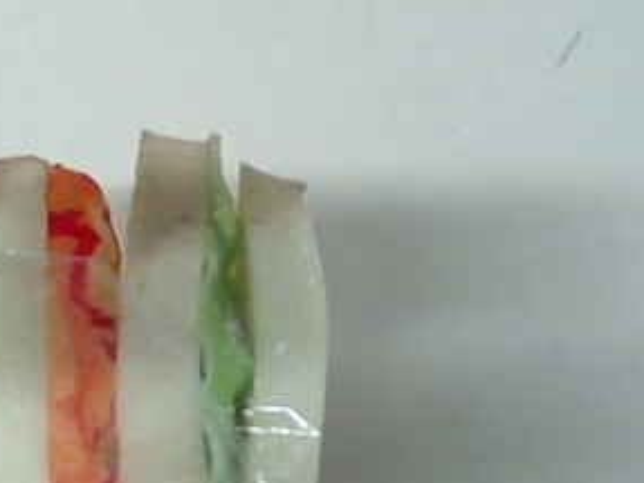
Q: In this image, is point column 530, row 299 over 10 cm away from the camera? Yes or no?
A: Yes.
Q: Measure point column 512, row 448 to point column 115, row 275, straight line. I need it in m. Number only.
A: 0.150
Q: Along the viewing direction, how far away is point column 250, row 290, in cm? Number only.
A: 11.0
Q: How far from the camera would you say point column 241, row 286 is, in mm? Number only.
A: 110
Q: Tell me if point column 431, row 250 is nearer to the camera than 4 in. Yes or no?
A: No.
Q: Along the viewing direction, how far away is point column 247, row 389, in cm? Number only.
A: 10.4
